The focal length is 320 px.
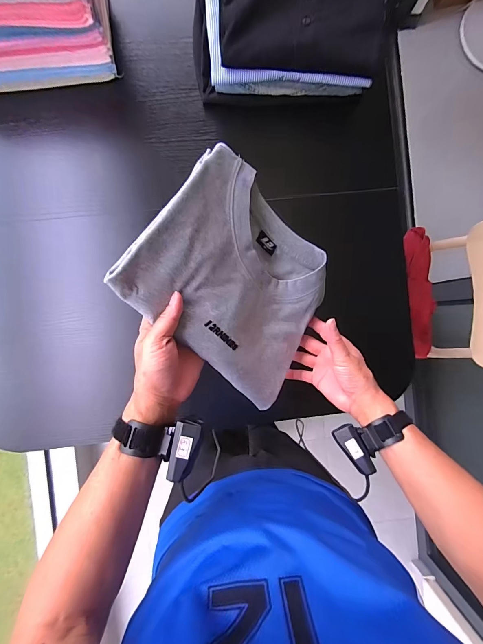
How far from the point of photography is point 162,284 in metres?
0.365

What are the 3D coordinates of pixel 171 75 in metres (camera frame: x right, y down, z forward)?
(-0.140, -0.494, 0.642)

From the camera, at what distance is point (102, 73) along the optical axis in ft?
2.022

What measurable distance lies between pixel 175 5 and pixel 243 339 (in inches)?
27.13

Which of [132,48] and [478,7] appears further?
[478,7]

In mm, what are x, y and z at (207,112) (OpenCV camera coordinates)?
(-69, -423, 648)

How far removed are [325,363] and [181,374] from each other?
0.259 meters

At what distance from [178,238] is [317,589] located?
1.215 ft

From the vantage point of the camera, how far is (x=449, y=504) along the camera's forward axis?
14.62 inches

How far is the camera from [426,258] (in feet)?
3.163

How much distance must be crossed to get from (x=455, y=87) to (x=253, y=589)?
2.084 m

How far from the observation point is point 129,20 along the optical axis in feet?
2.118

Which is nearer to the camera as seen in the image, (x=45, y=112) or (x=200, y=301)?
(x=200, y=301)

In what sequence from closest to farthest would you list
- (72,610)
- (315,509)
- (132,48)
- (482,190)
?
(72,610)
(315,509)
(132,48)
(482,190)

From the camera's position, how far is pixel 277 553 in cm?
31.8

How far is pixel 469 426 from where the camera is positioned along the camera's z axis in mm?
1516

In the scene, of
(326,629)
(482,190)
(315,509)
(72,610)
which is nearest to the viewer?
(326,629)

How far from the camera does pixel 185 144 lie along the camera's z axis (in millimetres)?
655

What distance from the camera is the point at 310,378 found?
1.784 feet

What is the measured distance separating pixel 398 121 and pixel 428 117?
0.382m

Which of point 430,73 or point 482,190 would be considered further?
point 482,190

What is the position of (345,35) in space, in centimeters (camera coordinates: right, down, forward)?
(17.9, -49.5, 55.3)

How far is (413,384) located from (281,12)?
4.470 feet
